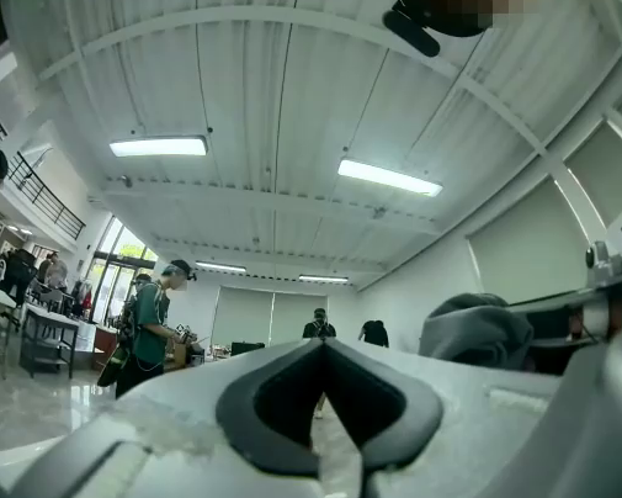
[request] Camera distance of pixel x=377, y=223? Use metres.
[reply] Approximately 2.398 metres.
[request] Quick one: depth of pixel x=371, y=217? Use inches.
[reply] Approximately 94.2 inches.
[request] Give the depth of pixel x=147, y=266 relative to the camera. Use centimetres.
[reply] Approximately 426.9 centimetres.
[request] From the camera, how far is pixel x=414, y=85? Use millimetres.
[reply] Approximately 1041 millimetres.
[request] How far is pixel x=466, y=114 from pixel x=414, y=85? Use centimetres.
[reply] Approximately 60.1 centimetres.
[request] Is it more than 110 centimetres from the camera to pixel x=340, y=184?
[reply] Yes.
